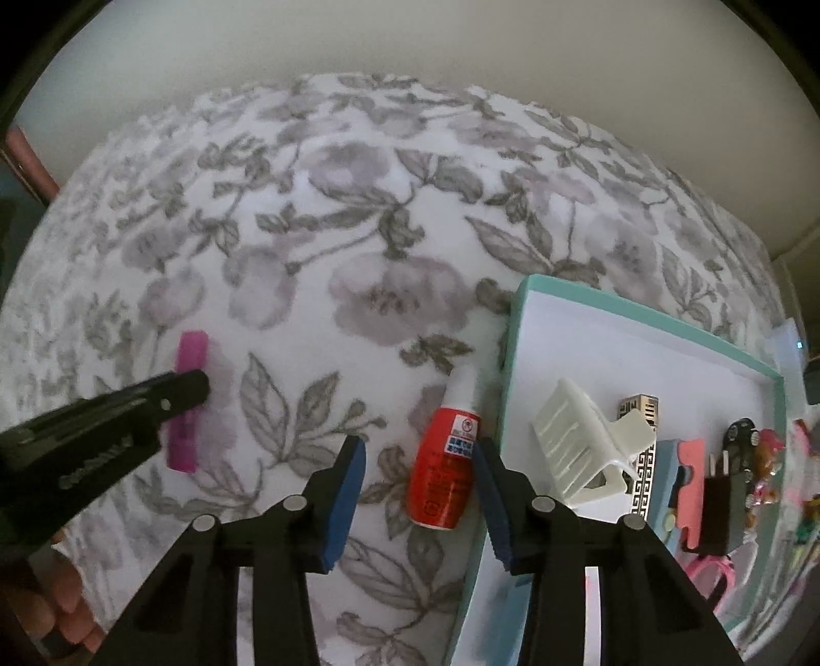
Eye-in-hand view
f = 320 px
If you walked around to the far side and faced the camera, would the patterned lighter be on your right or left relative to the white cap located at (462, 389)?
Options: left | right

left

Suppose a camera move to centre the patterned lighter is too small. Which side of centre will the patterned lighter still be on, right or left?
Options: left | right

right

